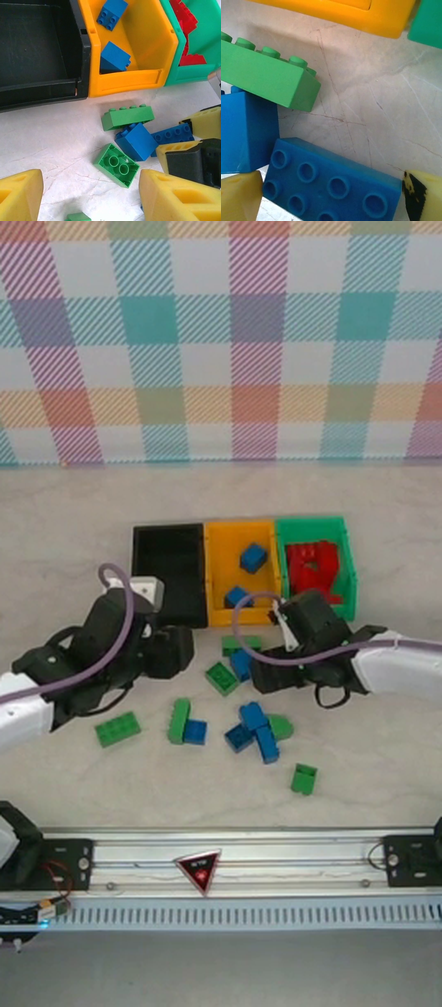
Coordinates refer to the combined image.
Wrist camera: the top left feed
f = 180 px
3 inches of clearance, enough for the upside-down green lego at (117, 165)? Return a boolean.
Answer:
True
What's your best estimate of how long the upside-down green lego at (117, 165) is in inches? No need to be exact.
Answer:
Approximately 2 inches
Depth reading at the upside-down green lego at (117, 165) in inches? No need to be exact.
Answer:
Approximately 9 inches
